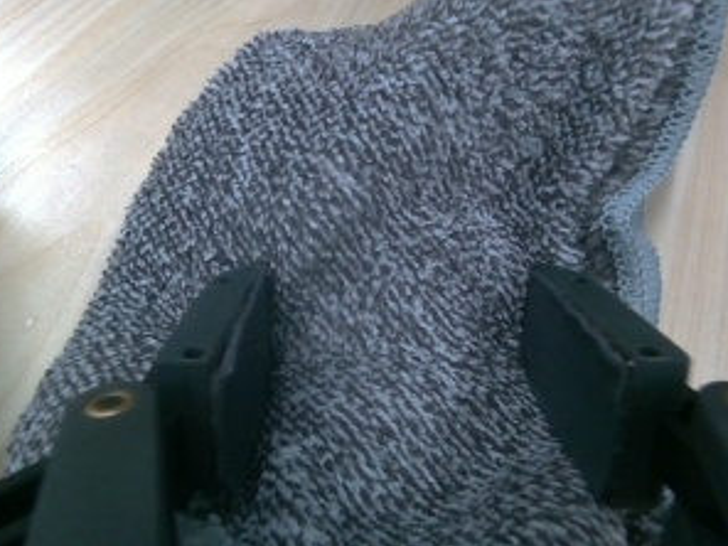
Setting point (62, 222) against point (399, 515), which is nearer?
point (399, 515)

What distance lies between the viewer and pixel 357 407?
88 millimetres

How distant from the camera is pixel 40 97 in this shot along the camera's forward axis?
5.90 inches

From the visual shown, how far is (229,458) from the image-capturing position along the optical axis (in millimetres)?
70

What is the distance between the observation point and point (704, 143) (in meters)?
0.15

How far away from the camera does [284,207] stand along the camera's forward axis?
10.3 centimetres

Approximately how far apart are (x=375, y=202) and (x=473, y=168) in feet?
0.07

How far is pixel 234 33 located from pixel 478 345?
0.432ft

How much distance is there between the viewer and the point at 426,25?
0.392 feet

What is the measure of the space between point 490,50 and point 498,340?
62mm

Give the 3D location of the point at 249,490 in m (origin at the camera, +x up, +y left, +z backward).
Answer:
(-0.032, 0.017, -0.079)

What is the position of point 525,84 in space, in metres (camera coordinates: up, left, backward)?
(0.039, -0.034, -0.112)

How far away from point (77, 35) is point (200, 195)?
0.340 ft

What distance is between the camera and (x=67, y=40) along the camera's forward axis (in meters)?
0.16

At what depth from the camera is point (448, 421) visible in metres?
0.09

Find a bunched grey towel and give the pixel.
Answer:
[441,188]

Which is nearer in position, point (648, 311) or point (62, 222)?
point (648, 311)

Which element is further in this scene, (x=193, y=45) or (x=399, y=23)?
(x=193, y=45)
